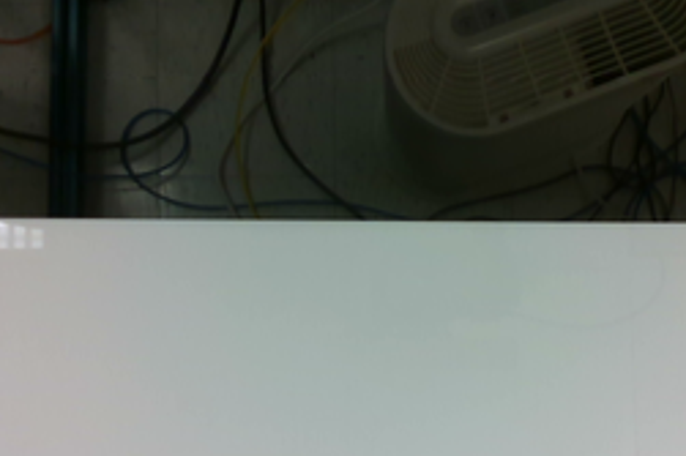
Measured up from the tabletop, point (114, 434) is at 0.0 cm.
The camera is 45.7 cm above the tabletop.
